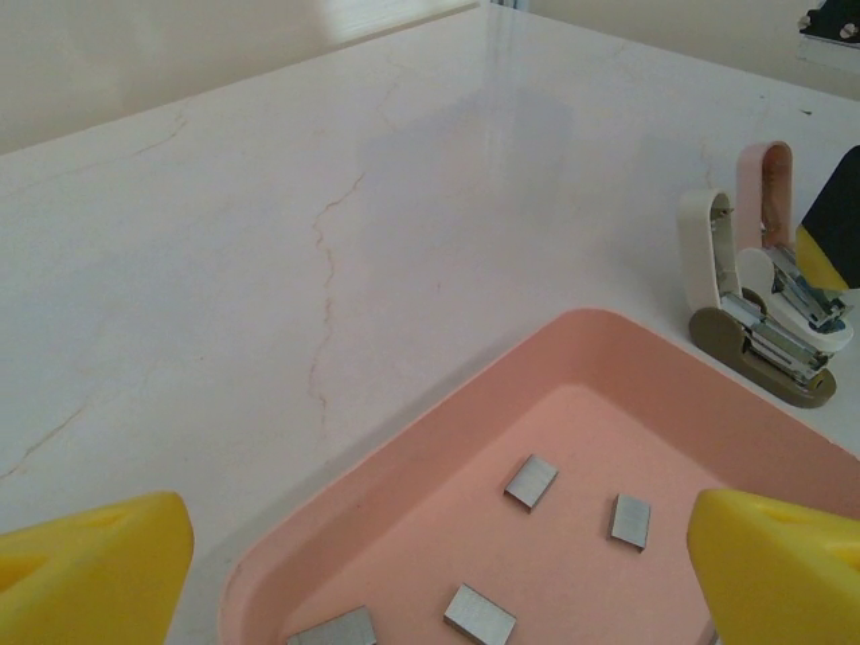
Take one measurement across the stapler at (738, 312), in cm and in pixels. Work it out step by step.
Actual size ≈ 10.1 cm
Edges: (677, 217), (798, 406)
Apparent size = sqrt((798 - 677)^2 + (406 - 217)^2) = 224 px
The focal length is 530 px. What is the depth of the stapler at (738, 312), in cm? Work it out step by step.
Distance from the camera = focal length * actual size / apparent size = 530 * 10.1 / 224 = 23.9 cm
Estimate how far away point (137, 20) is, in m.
0.438
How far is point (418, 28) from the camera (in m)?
0.612
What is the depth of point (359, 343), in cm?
26.4
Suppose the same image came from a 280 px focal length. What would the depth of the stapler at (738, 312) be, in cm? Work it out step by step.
Distance from the camera = focal length * actual size / apparent size = 280 * 10.1 / 224 = 12.6 cm
